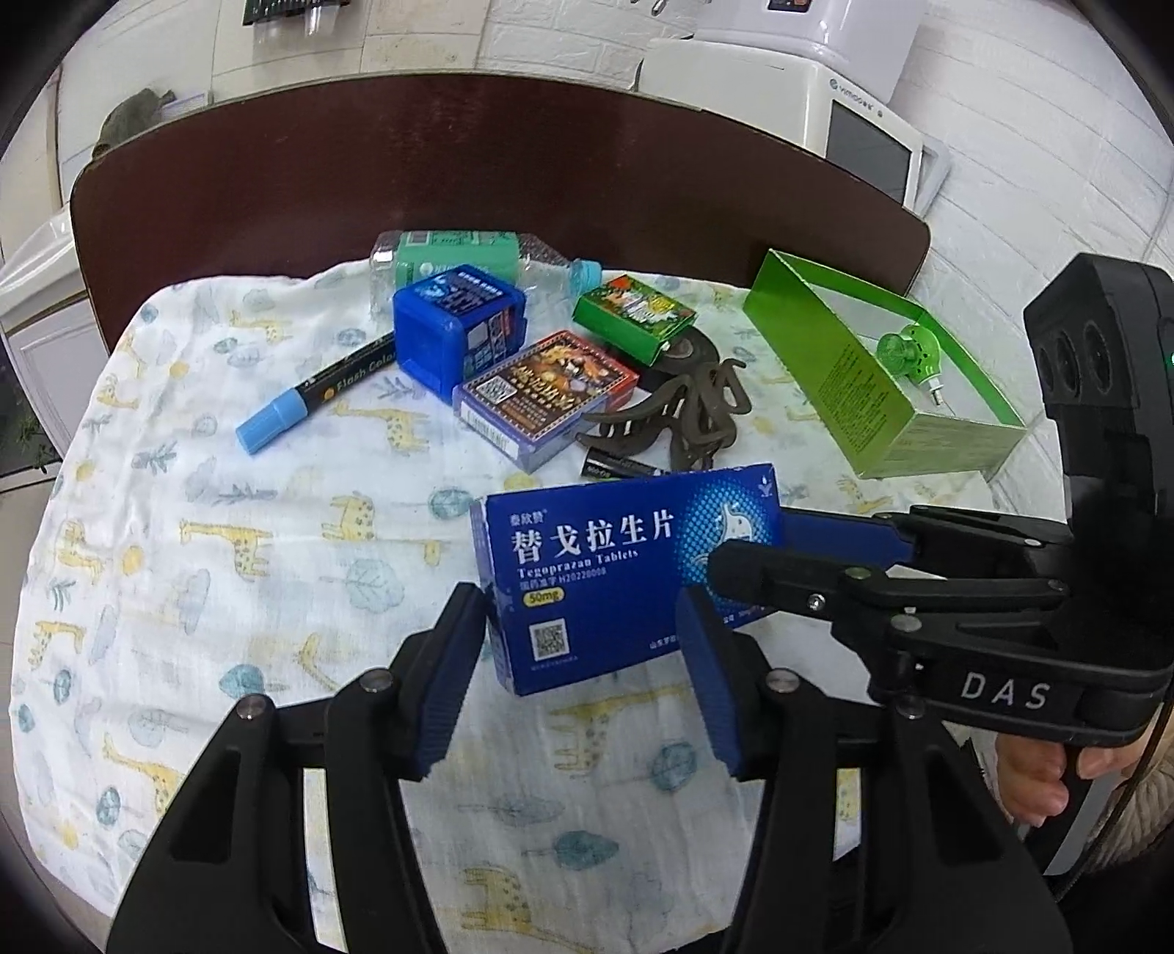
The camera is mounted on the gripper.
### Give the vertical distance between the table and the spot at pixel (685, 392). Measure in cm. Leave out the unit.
2.8

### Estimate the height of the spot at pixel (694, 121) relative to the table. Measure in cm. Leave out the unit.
15.4

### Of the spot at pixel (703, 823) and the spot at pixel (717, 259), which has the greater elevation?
spot at pixel (717, 259)

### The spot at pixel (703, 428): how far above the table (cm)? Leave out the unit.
2.7

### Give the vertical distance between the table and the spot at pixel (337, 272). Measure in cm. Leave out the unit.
3.1

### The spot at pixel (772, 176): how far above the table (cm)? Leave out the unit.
13.1

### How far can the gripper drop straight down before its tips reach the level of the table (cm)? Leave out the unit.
4.3

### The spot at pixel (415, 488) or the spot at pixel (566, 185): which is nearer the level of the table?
spot at pixel (415, 488)

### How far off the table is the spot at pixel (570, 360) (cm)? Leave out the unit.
1.6

